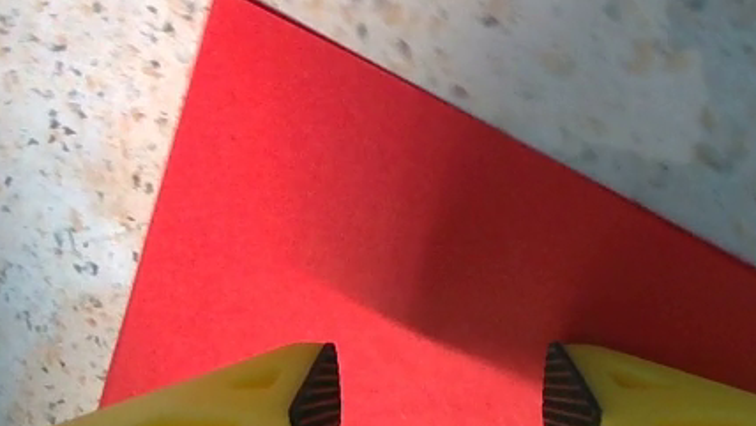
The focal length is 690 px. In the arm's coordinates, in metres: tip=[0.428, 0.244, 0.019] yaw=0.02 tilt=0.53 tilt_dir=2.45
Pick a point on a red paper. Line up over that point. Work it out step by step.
Red paper: pixel (336, 205)
Going straight down, the gripper lands at: (464, 352)
Offset right in the image ≈ -0.021 m
Offset up in the image ≈ 0.019 m
Image right, in the arm's axes = (cos(yaw), sin(yaw)) = (cos(0.02), sin(0.02)) = (1.000, 0.020)
Image up, in the arm's axes = (-sin(yaw), cos(yaw)) = (-0.020, 1.000)
Move = offset right × image right + offset up × image up = -0.021 × (1.000, 0.020) + 0.019 × (-0.020, 1.000) = (-0.021, 0.019) m
Goal = tip + move = (0.428, 0.244) + (-0.021, 0.019) = (0.407, 0.263) m
Length of the move = √((-0.021)² + 0.019²) = 0.028 m
Lined up to begin with (within 0.02 m)? 0.028 ≥ 0.02, so no
